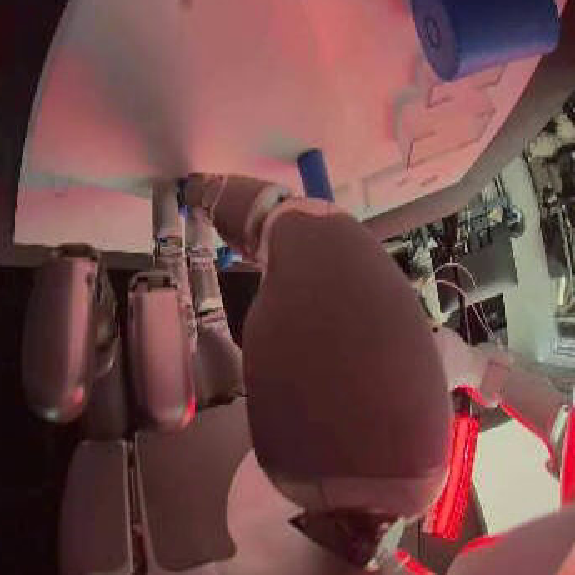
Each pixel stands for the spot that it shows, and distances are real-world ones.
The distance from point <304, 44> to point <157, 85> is 2 inches.
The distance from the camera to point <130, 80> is 2 inches.
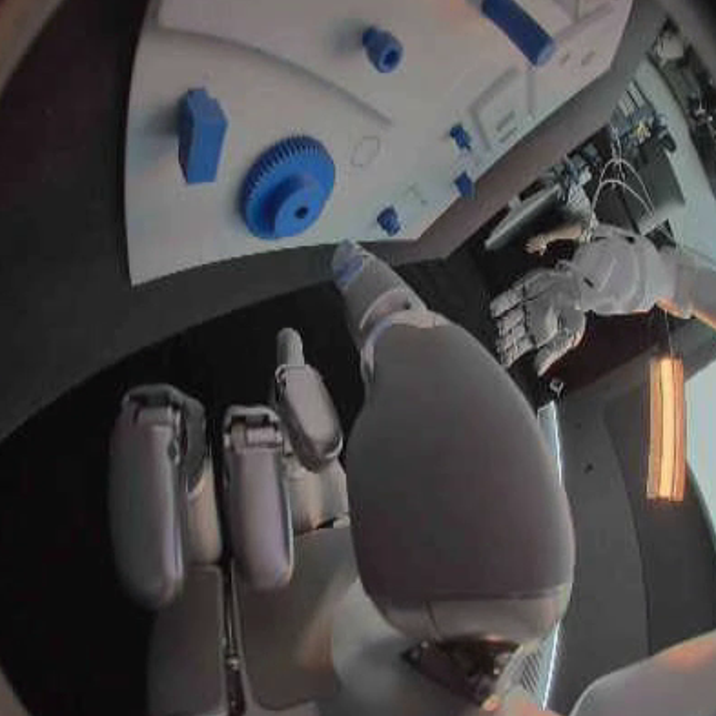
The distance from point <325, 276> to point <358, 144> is 7 inches.
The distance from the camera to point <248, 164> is 4 inches.
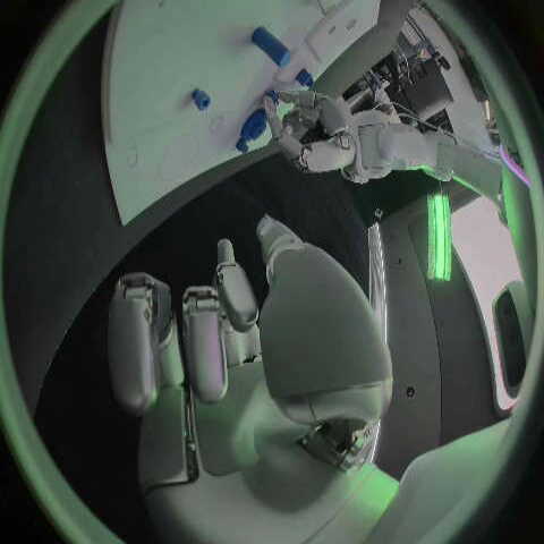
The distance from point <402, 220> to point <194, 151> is 129 inches.
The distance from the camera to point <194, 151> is 7 inches.
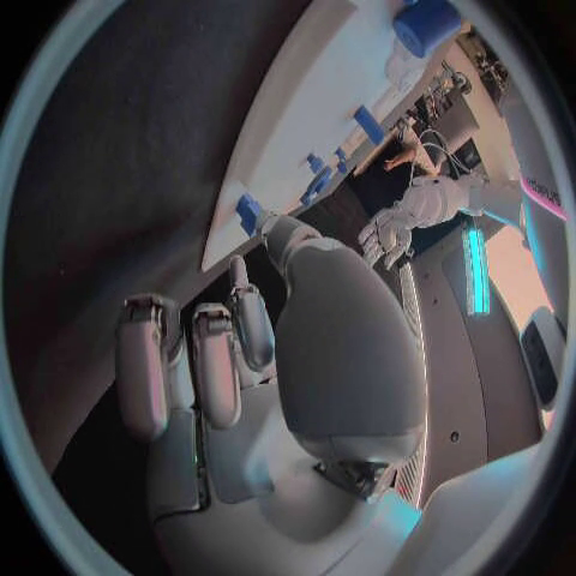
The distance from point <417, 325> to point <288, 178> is 104 inches.
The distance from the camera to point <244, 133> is 3 inches.
